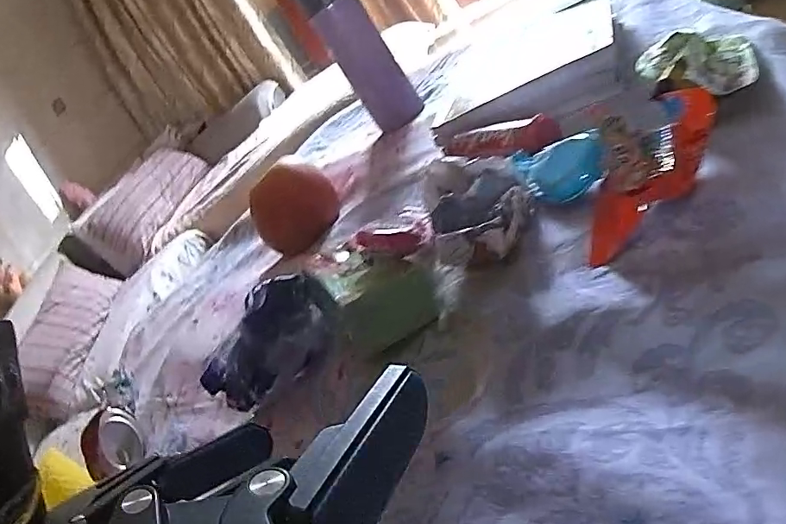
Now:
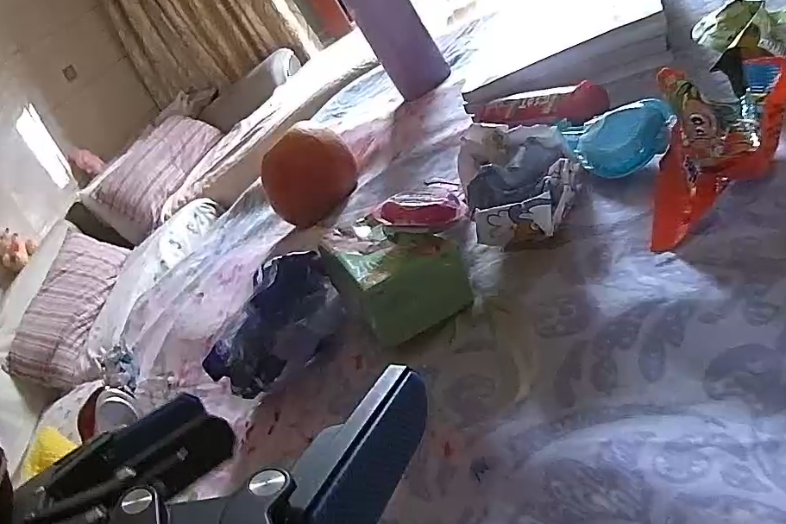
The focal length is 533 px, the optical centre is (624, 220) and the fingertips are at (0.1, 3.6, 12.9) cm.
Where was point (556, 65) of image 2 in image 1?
[516, 98]
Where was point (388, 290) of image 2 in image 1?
[362, 308]
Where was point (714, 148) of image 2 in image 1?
[635, 174]
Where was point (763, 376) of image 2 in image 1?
[679, 371]
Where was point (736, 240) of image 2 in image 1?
[661, 254]
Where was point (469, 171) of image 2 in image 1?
[433, 200]
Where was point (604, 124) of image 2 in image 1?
[552, 154]
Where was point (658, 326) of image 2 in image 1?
[591, 331]
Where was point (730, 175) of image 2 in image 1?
[649, 198]
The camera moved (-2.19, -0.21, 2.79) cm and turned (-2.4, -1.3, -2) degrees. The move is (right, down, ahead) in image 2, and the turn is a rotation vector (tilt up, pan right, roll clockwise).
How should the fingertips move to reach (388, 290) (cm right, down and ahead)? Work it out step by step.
Same point in image 1: (362, 308)
Lens distortion: too large to triangulate
Estimated depth ≈ 20.9 cm
Right of the camera ≈ -10.0 cm
Down from the camera ≈ 3.0 cm
From the fingertips = (right, down, depth) - fingertips = (-10.0, 3.0, 20.9) - (0.1, 3.6, 12.9) = (-10.1, -0.6, 8.0) cm
Between the fingers? no
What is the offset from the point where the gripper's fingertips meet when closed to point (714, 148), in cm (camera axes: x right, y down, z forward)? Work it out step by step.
Same point in image 1: (635, 174)
Lens distortion: small
Corrected for the turn = (635, 174) rotated by (2.4, 1.3, 2) degrees = (649, 152)
Shift in x = 649 - 714 = -65 px
Pixels from centre = 649 - 624 = 25 px
Depth = (focal length · move right - pixels from centre · move ahead) / shift = (533 · (-2.19) - 25 · 2.79) / (-65) = (-1167.27 - 69.75) / (-65) = -1237.02 / (-65) = 19.0 cm
Right of the camera = (x - centre x) · depth / focal length = (714 - 624) · 19.0 / 533 = 3.2 cm
Down from the camera = (y - centre y) · depth / focal length = (148 - 220) · 19.0 / 533 = -2.6 cm
From the fingertips = (right, down, depth) - fingertips = (3.2, -2.6, 19.0) - (0.1, 3.6, 12.9) = (3.1, -6.2, 6.1) cm
Between the fingers? no
